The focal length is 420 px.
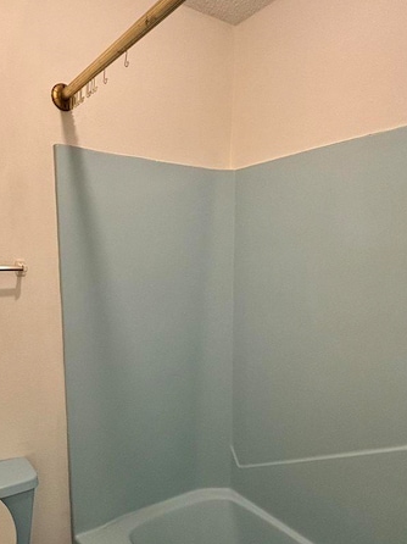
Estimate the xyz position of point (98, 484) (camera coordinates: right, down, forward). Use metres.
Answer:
(-0.44, 0.89, 1.60)

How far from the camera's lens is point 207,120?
1.94 meters

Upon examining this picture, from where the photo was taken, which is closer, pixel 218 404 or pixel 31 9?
pixel 31 9

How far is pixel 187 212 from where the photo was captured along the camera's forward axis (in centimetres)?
186

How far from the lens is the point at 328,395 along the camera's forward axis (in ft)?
5.18

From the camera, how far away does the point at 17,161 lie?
145 cm

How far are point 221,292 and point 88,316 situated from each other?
651 mm

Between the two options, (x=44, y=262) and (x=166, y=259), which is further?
(x=166, y=259)

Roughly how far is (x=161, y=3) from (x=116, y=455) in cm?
152

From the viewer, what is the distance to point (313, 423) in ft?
5.31

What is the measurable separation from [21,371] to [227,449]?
107 cm

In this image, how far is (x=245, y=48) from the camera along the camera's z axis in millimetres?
1979

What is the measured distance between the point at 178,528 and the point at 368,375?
108 cm

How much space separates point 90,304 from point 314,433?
1011mm

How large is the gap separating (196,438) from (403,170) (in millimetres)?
1356

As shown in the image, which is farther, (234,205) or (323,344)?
(234,205)

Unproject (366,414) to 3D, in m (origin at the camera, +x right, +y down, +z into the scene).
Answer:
(0.56, 0.51, 1.46)

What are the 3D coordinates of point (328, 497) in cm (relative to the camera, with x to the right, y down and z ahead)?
(48, 87, 154)

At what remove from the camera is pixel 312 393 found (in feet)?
5.36

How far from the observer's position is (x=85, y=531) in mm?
1553

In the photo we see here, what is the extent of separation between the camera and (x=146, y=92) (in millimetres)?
1749
